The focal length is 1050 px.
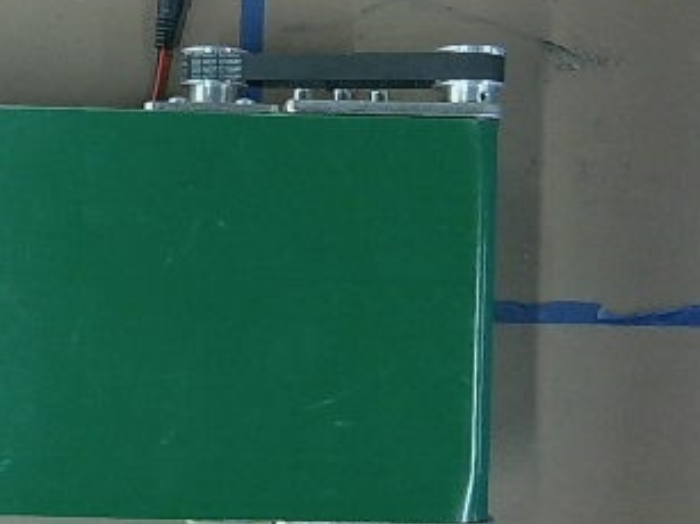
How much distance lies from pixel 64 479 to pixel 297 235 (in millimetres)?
122

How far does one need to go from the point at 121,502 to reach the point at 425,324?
12.8 centimetres

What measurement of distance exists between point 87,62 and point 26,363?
0.447 feet

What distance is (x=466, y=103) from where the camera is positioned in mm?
392

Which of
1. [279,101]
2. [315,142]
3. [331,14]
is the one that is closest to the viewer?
[315,142]

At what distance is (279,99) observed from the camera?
0.419 metres

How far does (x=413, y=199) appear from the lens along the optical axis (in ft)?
1.279

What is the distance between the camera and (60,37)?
43.4cm

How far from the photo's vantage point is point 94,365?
37.7 centimetres

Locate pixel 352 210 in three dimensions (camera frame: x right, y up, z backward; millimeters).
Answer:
(1, 19, -387)

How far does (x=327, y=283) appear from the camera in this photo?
38.7 cm

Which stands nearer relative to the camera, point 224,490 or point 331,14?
point 224,490

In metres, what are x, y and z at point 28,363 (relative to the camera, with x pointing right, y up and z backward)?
(-0.116, -0.037, -0.374)

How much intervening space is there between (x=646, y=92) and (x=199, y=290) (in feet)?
0.719

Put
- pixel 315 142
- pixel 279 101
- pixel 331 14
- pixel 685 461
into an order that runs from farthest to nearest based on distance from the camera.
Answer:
pixel 685 461, pixel 331 14, pixel 279 101, pixel 315 142

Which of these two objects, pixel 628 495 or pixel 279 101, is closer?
pixel 279 101

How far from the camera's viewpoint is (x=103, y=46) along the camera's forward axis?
0.436 m

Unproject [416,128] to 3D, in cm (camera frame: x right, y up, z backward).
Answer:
(2.4, 4.9, -38.8)

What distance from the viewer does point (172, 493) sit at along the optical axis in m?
0.381

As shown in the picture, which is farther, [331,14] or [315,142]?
[331,14]

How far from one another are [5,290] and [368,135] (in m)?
0.143

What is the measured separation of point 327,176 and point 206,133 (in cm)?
4.7

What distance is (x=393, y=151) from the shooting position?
1.271 ft
